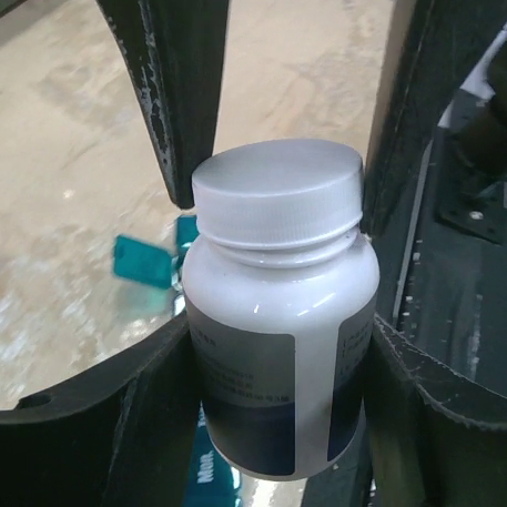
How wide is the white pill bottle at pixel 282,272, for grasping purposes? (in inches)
1.8 inches wide.
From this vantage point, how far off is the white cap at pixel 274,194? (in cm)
Looks like 8.2 centimeters.
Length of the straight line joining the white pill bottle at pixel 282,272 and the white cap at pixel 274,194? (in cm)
Close to 1.7 centimeters.
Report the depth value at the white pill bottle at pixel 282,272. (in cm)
Maybe 9.1 centimeters.
